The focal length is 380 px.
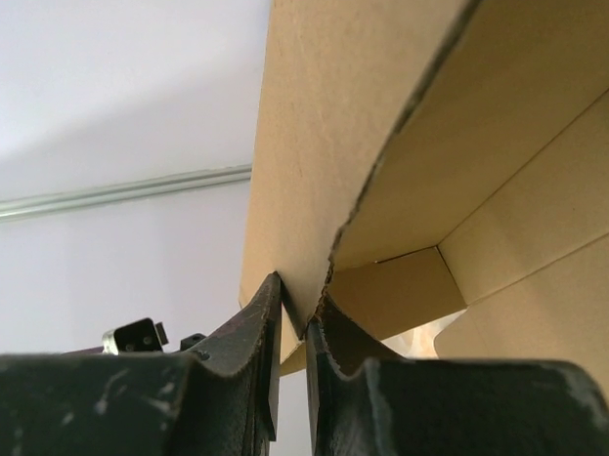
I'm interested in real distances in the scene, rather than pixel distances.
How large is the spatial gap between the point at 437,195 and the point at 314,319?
140mm

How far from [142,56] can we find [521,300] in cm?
57.6

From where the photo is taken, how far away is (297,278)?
125 millimetres

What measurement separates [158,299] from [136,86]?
40.6 cm

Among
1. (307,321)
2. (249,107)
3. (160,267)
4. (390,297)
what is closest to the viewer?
(307,321)

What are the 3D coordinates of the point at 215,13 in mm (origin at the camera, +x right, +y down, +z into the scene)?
(-124, -300, 532)

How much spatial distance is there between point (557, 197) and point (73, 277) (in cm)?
82.1

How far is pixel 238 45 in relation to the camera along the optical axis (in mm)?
589

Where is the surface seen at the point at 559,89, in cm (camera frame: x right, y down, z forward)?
(10.8, -5.9, 16.0)

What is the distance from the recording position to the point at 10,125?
60.6cm

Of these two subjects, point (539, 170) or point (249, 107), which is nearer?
point (539, 170)

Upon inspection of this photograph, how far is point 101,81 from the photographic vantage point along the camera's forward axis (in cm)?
58.0

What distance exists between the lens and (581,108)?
0.602 ft

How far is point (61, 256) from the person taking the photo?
0.771 meters

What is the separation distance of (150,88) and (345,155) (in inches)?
24.71

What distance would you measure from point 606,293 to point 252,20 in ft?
1.785

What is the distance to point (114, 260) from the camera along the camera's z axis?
787 millimetres

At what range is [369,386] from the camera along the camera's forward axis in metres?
0.038

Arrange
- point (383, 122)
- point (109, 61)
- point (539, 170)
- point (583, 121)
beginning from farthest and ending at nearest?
1. point (109, 61)
2. point (539, 170)
3. point (583, 121)
4. point (383, 122)

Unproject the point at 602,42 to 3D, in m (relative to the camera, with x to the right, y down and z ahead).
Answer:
(0.112, -0.069, 0.142)

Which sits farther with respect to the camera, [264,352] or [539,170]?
[539,170]

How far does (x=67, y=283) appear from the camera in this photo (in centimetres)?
75.3

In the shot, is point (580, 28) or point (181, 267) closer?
point (580, 28)
